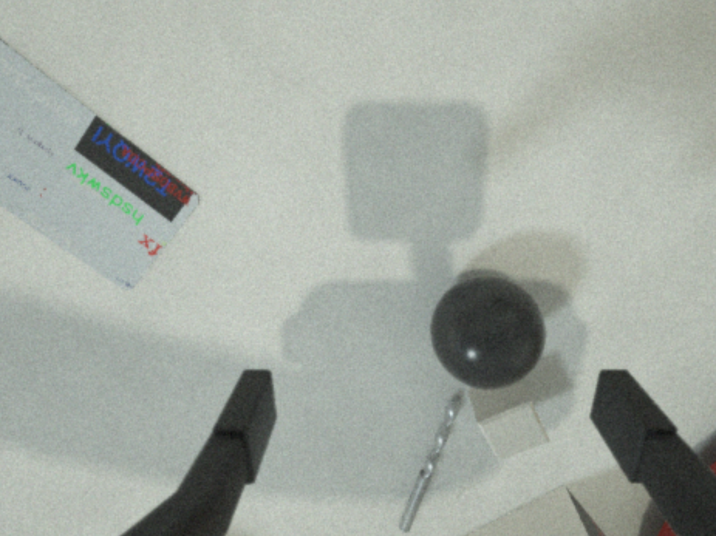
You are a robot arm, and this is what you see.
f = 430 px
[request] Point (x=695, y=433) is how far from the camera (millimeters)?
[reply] approximately 199 millimeters
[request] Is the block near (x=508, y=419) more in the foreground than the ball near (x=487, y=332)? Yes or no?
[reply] no
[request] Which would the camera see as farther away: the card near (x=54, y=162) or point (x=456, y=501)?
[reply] point (x=456, y=501)
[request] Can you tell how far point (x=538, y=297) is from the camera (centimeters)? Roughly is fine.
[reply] approximately 18 centimeters
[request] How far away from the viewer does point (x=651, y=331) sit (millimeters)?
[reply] approximately 180 millimeters
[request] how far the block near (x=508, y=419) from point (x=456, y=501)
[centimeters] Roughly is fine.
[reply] approximately 8 centimeters
